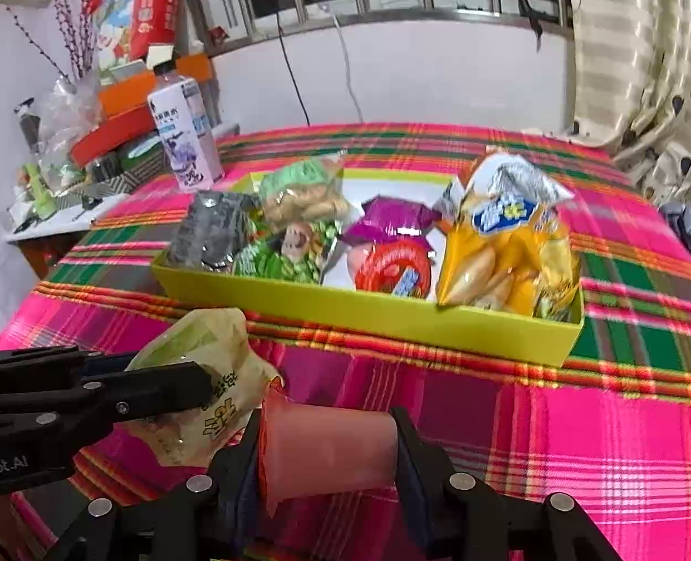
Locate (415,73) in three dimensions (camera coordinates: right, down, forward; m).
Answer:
(0.154, -0.450, 0.632)

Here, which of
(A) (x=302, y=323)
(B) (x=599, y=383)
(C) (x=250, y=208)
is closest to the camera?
(B) (x=599, y=383)

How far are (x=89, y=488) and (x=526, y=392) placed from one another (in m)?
0.248

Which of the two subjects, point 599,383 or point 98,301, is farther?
point 98,301

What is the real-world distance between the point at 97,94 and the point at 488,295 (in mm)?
976

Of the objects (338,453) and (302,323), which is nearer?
(338,453)

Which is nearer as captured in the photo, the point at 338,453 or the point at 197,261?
the point at 338,453

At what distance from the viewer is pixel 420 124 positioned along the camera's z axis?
527 mm

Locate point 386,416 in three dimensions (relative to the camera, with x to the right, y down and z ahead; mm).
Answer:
(14, 44, 105)

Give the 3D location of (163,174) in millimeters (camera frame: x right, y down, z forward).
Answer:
(-319, -201, 533)

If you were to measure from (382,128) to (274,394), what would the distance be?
0.512 meters

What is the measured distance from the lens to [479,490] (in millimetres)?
67

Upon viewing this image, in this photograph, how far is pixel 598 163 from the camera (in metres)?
0.388

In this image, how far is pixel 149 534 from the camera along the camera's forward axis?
2.06 inches

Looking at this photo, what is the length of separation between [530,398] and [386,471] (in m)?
0.096

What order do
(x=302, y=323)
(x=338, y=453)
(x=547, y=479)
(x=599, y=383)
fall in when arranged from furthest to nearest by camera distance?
(x=302, y=323)
(x=599, y=383)
(x=547, y=479)
(x=338, y=453)

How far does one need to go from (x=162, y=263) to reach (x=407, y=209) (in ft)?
0.596

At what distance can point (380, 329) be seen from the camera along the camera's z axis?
0.607 ft

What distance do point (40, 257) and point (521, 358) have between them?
1.281 m

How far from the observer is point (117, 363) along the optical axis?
4.87 inches

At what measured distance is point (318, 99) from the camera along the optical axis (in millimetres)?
737

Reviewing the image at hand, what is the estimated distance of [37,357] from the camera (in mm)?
113

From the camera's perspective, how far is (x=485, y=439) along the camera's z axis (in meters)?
0.135
